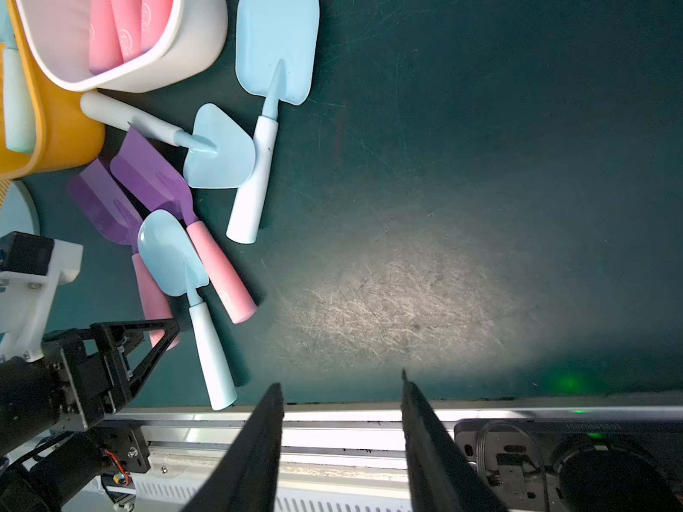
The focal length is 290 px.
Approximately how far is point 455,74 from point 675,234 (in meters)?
0.171

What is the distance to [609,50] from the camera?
0.175 m

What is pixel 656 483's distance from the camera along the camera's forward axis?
0.705 ft

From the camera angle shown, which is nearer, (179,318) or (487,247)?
(487,247)

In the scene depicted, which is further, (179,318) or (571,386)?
(179,318)

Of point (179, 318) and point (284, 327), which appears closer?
point (284, 327)

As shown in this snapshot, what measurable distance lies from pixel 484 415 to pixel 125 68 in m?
0.374

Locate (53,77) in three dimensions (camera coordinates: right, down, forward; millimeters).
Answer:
(-234, -135, 222)

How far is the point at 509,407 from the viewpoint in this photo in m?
0.241

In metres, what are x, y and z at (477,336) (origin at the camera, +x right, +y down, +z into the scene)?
(0.109, 0.060, 0.237)

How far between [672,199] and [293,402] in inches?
13.20

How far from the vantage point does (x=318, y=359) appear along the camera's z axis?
11.22 inches

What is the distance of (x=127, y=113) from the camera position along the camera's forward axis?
0.263 meters

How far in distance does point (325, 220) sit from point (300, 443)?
22.5cm

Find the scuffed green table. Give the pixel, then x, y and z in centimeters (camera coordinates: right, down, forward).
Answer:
[391,289], at (4.3, 2.6, 24.8)

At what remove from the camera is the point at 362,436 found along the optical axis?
0.287 metres

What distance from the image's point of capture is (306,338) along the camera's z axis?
0.284 metres

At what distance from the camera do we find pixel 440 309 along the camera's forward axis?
24.0 cm
